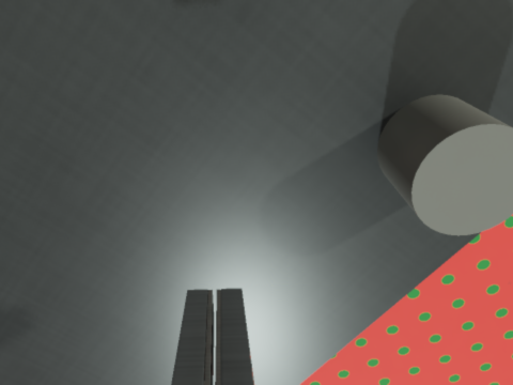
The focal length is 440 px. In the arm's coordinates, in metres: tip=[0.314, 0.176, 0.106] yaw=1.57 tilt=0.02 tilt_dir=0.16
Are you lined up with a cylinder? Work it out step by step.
Cylinder: at (456, 165)
Going straight down, the gripper lands at: (216, 192)
Gap right in the picture ≈ 0.081 m
Gap up in the picture ≈ 0.024 m
Picture right, in the arm's axes = (cos(yaw), sin(yaw)) = (cos(1.57), sin(1.57)) = (0.001, 1.000)
Picture up, in the arm's axes = (-sin(yaw), cos(yaw)) = (-1.000, 0.001)
Move = gap right × picture right + gap up × picture up = 0.081 × (0.001, 1.000) + 0.024 × (-1.000, 0.001) = (-0.024, 0.081) m
Goal = tip + move = (0.314, 0.176) + (-0.024, 0.081) = (0.290, 0.257) m
Length of the move = √((-0.024)² + 0.081²) = 0.084 m
Lined up (within 0.02 m)? 0.084 ≥ 0.02, so no
